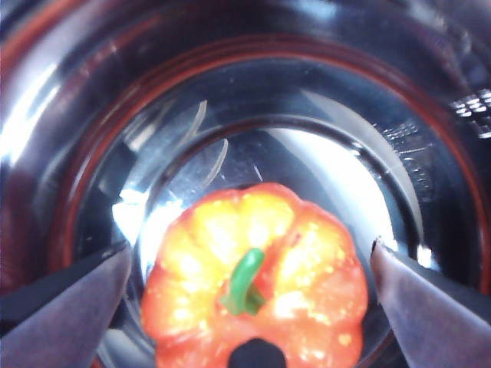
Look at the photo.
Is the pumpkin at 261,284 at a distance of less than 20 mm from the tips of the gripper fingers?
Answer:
No
